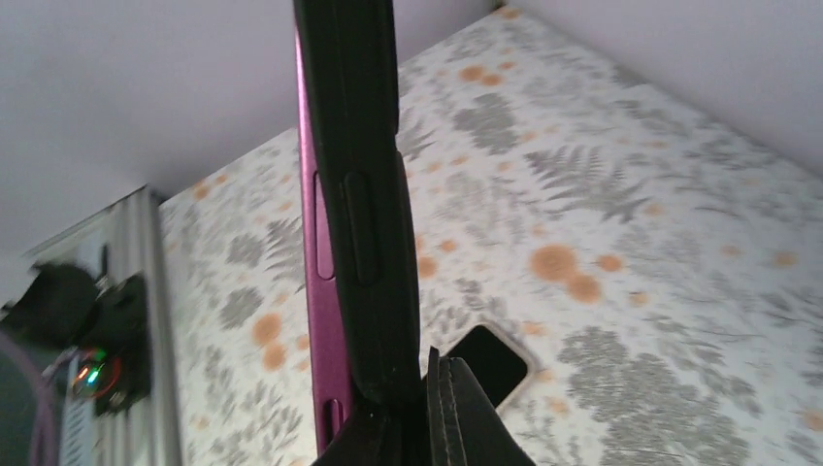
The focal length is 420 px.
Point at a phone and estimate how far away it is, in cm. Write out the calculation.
Pixel: (501, 364)
Opposite edges: (468, 333), (520, 389)
Span in the image = sqrt((520 - 468)^2 + (389 - 333)^2) = 76 px
Real span: about 7.0 cm
Distance from the camera = focal length * real span / span in the image = 420 * 7.0 / 76 = 38.7 cm
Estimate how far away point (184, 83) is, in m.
0.658
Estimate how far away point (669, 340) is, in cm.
36.9
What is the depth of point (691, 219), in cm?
42.5
